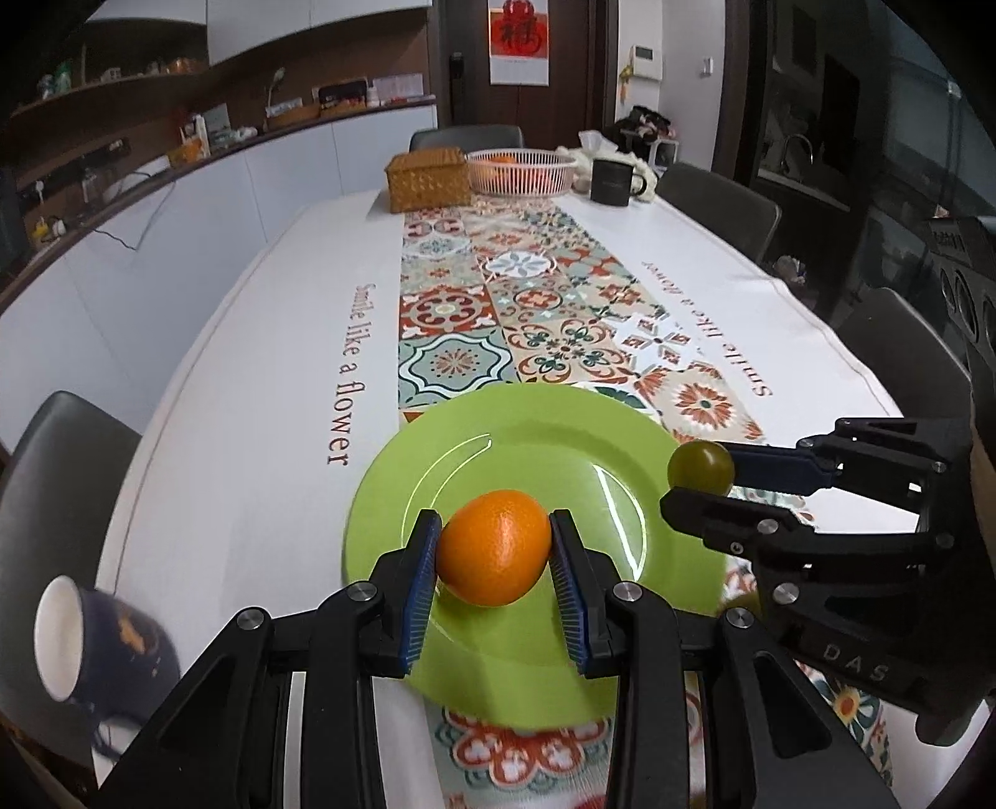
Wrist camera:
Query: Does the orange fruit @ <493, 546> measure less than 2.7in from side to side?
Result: Yes
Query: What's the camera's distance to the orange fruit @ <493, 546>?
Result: 0.095m
